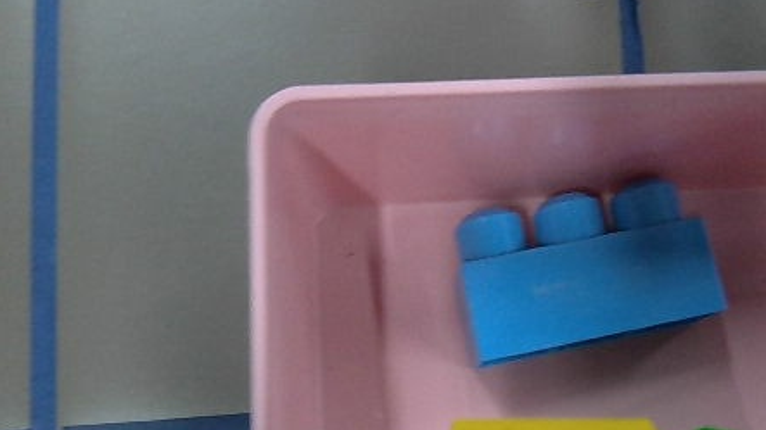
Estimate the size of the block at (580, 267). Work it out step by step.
Real size ≈ 9.5 cm
Edges: (465, 292), (708, 240)
Apparent size = √((708 - 465)² + (292 - 240)²) = 249 px
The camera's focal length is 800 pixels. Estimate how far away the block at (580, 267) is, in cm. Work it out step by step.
Distance from the camera = focal length · real size / apparent size = 800 · 9.5 / 249 = 30.5 cm
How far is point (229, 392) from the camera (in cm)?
31.9
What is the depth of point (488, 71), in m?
0.344
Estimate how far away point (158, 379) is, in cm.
31.8
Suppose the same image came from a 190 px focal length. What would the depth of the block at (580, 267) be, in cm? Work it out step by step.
Distance from the camera = focal length · real size / apparent size = 190 · 9.5 / 249 = 7.2 cm
